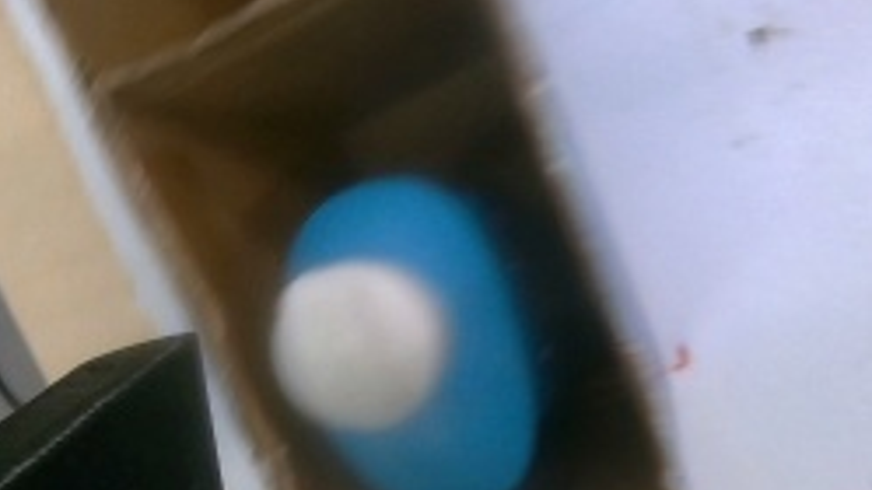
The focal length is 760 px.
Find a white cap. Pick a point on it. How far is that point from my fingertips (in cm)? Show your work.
Where the fingertips would meet: at (576, 387), depth ≈ 11.4 cm
White cap: at (358, 341), depth ≈ 14.3 cm
Ahead = object depth − fingertip depth = 14.3 − 11.4 = 2.9 cm
Right of the fingertips ≈ -3.8 cm
Down from the fingertips ≈ -0.7 cm
Straight-line distance = √(ahead² + right² + down²) = √(2.9² + (-3.8)² + (-0.7)²) = 4.8 cm
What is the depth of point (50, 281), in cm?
38.9
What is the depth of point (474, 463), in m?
0.179
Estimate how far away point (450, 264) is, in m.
0.165
